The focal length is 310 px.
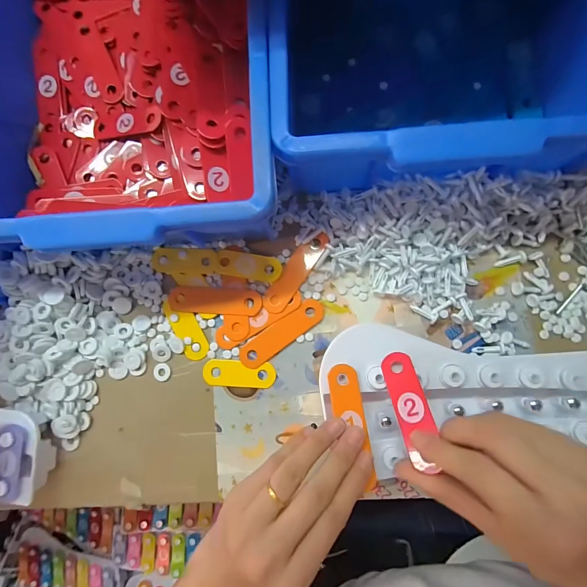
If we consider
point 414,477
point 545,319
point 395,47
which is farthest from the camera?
point 395,47

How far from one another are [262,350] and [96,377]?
0.155 m

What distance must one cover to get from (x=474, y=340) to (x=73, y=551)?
2.717ft

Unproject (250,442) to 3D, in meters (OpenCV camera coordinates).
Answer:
(-0.038, 0.130, 0.273)

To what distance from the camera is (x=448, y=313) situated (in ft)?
0.882

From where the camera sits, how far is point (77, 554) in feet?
2.005

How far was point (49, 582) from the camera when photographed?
0.615 m

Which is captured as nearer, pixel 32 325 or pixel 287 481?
pixel 287 481

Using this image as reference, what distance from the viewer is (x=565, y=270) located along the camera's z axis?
0.885 feet

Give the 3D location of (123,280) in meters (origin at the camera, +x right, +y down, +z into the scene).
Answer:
(-0.158, -0.012, 0.290)

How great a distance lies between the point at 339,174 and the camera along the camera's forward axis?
275 mm

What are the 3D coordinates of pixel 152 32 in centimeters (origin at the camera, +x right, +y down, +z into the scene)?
(-12.3, -22.7, 27.1)

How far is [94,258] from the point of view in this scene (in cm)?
27.9

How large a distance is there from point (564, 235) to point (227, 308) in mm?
300

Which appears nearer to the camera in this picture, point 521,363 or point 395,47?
point 521,363

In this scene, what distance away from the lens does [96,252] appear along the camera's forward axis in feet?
0.924

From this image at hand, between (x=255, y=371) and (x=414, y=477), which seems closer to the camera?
(x=414, y=477)

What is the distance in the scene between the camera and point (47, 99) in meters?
0.298

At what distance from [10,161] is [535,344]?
0.478 meters

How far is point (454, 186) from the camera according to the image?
0.251 m

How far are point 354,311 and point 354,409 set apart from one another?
0.085 m

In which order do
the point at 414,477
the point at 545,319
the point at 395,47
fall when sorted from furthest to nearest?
the point at 395,47, the point at 545,319, the point at 414,477

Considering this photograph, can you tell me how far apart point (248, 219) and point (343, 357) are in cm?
12.6
